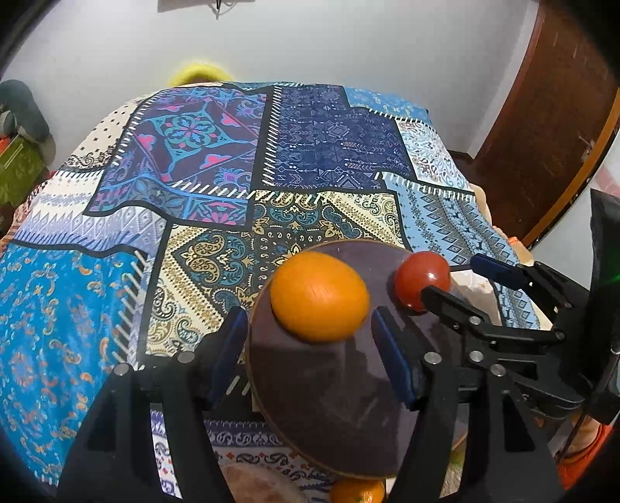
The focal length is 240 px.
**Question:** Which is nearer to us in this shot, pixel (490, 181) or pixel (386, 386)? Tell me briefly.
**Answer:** For pixel (490, 181) versus pixel (386, 386), closer to the camera is pixel (386, 386).

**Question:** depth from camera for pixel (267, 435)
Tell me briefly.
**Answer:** Relative to the camera, pixel (267, 435) sits at a depth of 114 millimeters.

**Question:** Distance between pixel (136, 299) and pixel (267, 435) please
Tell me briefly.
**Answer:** The direct distance between pixel (136, 299) and pixel (267, 435) works out to 133 millimeters.

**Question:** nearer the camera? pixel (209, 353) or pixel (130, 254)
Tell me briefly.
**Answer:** The nearer to the camera, of pixel (209, 353) and pixel (130, 254), is pixel (209, 353).

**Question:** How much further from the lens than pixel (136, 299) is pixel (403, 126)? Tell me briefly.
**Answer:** The difference in camera distance, pixel (403, 126) minus pixel (136, 299), is 208 millimeters.

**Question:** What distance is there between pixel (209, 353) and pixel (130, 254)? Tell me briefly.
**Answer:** The segment joining pixel (209, 353) and pixel (130, 254) has a length of 131 millimeters.

